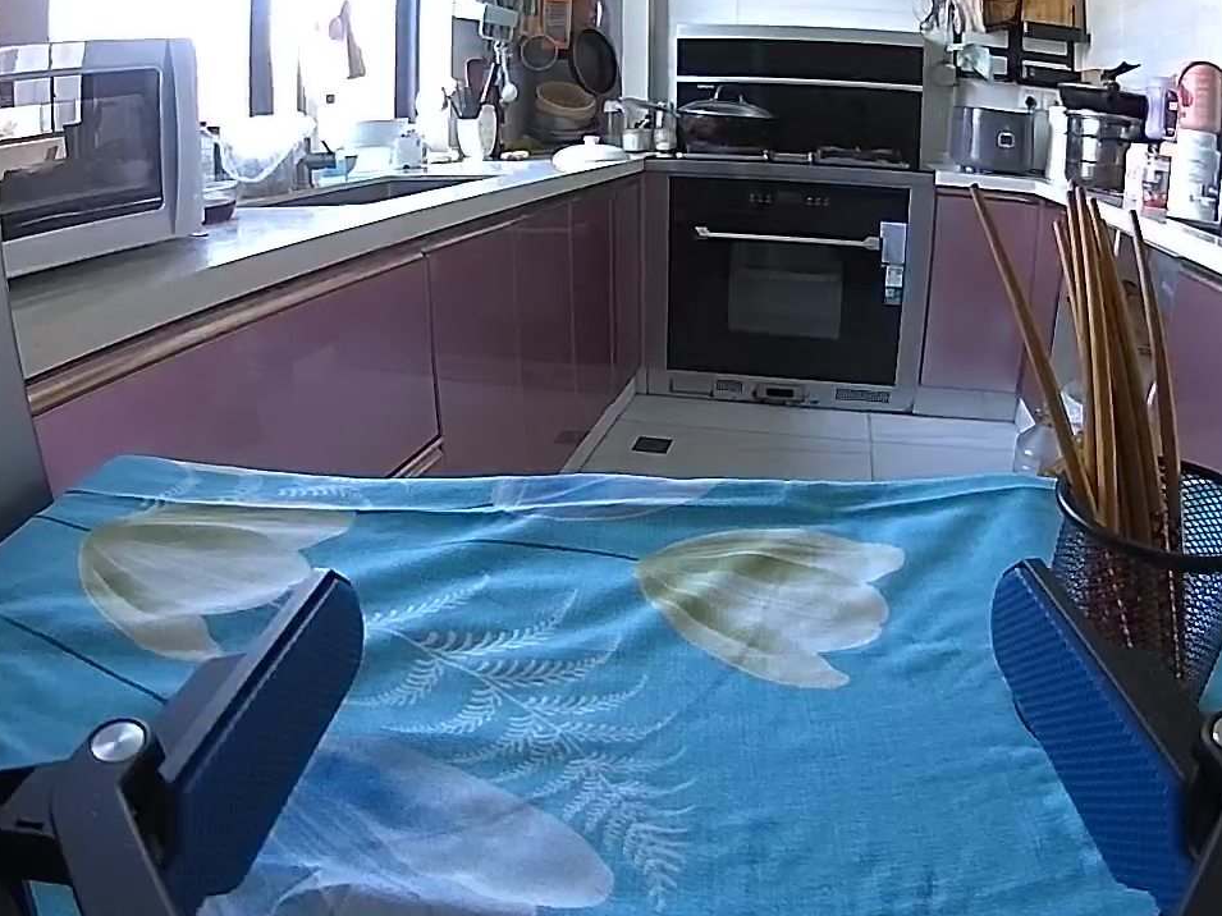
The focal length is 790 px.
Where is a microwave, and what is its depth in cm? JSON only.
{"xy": [94, 127], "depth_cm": 66.9}
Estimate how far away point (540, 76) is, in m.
2.734
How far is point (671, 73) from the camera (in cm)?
283.8
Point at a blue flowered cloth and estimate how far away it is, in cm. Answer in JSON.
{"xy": [677, 837], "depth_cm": 22.5}
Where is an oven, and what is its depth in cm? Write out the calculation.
Location: (797, 271)
Edges: (667, 276), (925, 293)
Span in the image = sqrt((925 - 667)**2 + (293 - 276)**2) = 259 px
Actual span ~ 82.2 cm
Depth = focal length * actual span / span in the image = 790 * 82.2 / 259 = 250.7 cm
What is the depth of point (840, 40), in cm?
262.5
